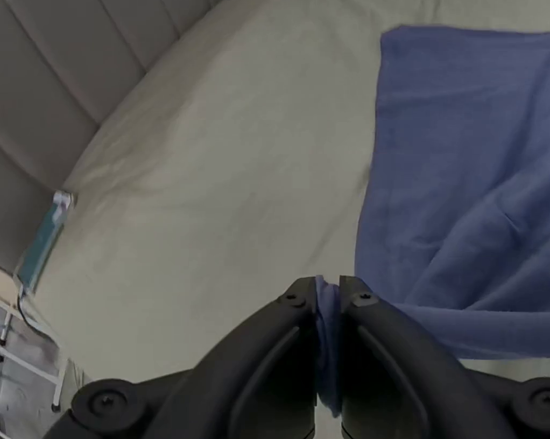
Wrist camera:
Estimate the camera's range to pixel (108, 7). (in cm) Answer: 45.4
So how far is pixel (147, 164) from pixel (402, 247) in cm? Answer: 32.9
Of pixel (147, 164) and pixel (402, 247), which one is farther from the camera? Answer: pixel (147, 164)
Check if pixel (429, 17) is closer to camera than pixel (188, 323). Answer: no
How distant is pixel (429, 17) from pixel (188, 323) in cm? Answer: 48.6
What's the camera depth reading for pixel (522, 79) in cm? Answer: 22.1
